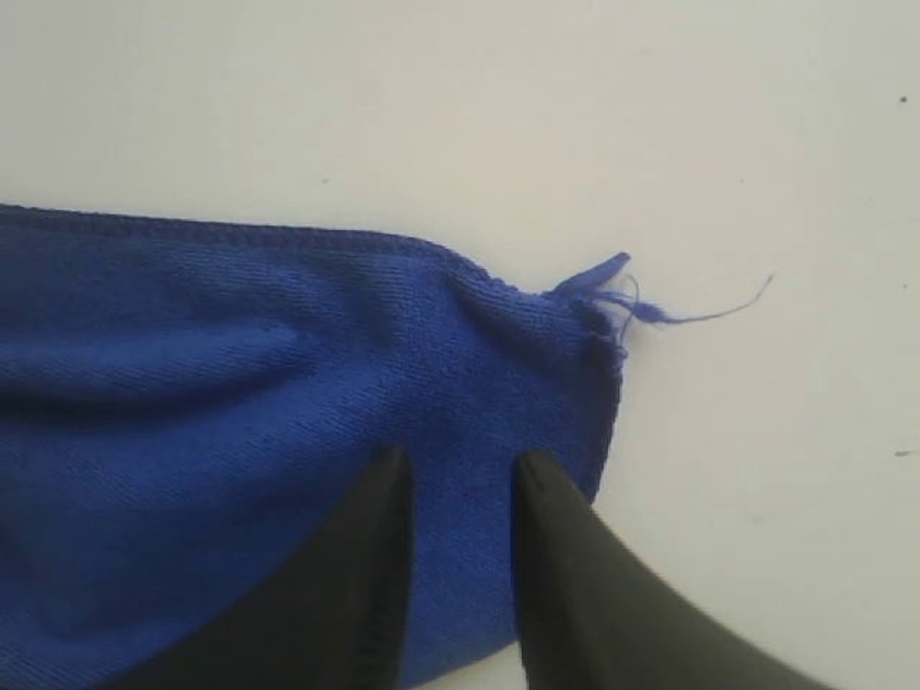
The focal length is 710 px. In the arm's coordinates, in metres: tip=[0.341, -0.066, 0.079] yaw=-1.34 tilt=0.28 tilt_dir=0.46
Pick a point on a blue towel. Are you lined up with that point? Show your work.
Blue towel: at (206, 377)
Where the gripper would land: (467, 413)
Gap right in the image ≈ -0.070 m
Gap up in the image ≈ 0.008 m
Image right, in the arm's axes = (cos(yaw), sin(yaw)) = (cos(-1.34), sin(-1.34)) = (0.229, -0.973)
Image up, in the arm's axes = (-sin(yaw), cos(yaw)) = (0.973, 0.229)
Move = gap right · image right + gap up · image up = -0.070 · (0.229, -0.973) + 0.008 · (0.973, 0.229) = (-0.008, 0.070) m
Goal = tip + move = (0.341, -0.066) + (-0.008, 0.070) = (0.333, 0.004) m
Distance to move = √((-0.008)² + 0.070²) = 0.070 m
Lined up (within 0.02 m)? 0.070 ≥ 0.02, so no
